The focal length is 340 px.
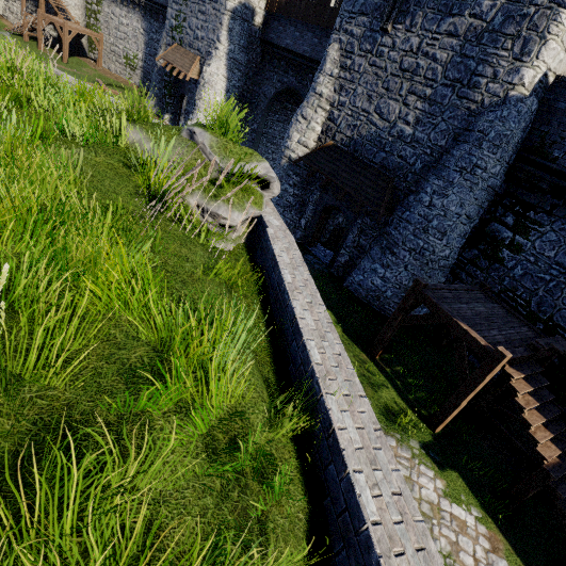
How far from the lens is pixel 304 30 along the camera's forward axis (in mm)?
21730

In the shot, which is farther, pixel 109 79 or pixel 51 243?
pixel 109 79

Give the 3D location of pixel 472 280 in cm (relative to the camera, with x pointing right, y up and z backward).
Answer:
(805, 7, -1408)

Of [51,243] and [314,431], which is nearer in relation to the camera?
[314,431]

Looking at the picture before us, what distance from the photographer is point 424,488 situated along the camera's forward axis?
7.82 m

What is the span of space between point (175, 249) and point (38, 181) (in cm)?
159

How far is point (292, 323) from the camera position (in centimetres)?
417

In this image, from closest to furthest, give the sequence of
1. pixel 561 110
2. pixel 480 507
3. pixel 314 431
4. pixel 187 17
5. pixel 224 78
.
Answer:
1. pixel 314 431
2. pixel 480 507
3. pixel 561 110
4. pixel 224 78
5. pixel 187 17

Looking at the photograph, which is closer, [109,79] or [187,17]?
[187,17]

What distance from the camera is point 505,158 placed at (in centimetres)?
1187

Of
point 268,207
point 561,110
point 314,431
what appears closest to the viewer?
point 314,431

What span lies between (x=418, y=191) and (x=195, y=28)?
74.4 ft

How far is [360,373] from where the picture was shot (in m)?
10.8

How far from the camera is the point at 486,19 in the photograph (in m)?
11.7

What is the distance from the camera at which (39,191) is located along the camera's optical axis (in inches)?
158

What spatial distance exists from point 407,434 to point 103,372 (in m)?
8.84

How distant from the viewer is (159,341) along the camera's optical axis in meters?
2.81

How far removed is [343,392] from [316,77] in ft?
59.3

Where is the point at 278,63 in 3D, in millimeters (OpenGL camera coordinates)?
(-218, 15052, -24212)

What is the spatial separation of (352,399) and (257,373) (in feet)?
3.15

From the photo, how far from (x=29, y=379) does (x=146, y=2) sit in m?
41.8

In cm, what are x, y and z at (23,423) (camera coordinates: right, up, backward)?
(-159, -87, -214)

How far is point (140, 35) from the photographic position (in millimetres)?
35078
